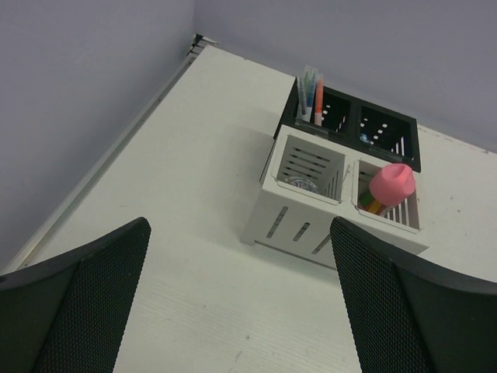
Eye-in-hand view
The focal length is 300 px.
(1) State the lateral offset of the white slatted box at pixel x=290, y=219 with respect to the gripper tips. A rough figure will do. Don't use digits.
Solution: right fifty-one millimetres
(2) What forward distance along the gripper's pointing direction separates the fingertips from the white slatted box at pixel x=290, y=219? A rough figure will do. Don't use digits.
Solution: one hundred twenty-one millimetres
